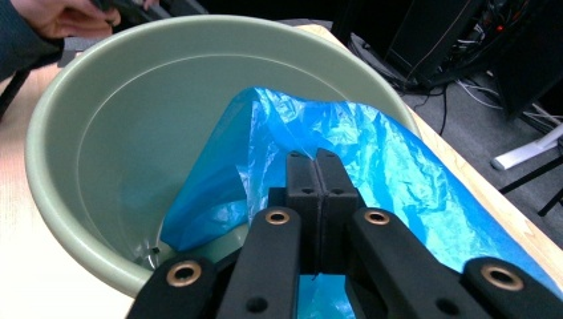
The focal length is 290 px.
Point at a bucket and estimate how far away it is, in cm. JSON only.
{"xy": [132, 105], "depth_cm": 21.3}
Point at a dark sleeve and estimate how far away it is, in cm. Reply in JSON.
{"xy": [28, 52], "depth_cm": 29.6}
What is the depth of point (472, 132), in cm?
152.0
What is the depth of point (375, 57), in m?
1.695
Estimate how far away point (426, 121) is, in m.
1.517
